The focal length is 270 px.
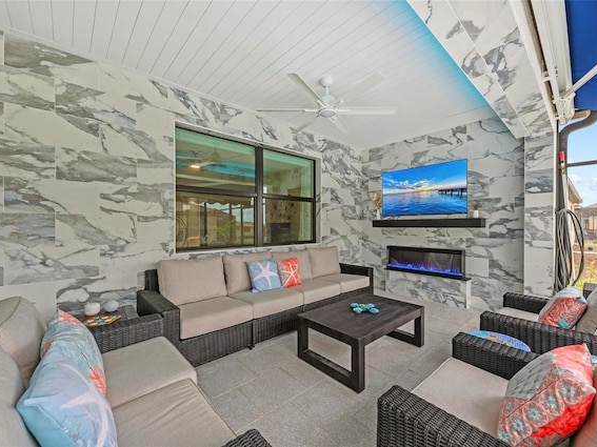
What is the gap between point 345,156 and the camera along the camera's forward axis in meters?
5.24

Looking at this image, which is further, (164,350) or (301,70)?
(301,70)

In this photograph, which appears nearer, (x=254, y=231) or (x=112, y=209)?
(x=112, y=209)

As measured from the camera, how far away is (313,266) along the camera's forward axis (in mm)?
4134

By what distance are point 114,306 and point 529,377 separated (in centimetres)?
314

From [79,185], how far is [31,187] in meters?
0.32

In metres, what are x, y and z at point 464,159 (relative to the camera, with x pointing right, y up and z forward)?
(2.63, 1.01, 4.05)

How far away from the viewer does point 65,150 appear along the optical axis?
104 inches

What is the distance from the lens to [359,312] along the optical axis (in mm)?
2585

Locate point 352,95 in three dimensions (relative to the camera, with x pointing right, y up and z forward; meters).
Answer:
(0.62, 1.46, 3.00)

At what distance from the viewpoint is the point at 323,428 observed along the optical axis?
5.60 feet

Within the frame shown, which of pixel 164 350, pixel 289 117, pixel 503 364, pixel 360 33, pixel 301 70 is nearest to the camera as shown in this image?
pixel 503 364

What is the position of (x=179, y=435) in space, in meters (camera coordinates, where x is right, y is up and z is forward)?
(-0.49, -0.89, 1.15)

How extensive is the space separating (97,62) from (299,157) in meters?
2.79

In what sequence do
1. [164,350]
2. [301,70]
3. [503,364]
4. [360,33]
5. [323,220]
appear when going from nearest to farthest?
[503,364], [164,350], [360,33], [301,70], [323,220]

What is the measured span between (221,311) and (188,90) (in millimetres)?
2605

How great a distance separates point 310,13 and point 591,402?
2.65 meters

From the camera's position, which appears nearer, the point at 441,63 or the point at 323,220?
the point at 441,63

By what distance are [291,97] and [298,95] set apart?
112 mm

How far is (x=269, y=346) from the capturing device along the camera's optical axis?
2.83 meters

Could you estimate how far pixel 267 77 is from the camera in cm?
294

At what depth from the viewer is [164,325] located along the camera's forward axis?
229 centimetres

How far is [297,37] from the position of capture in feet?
7.50
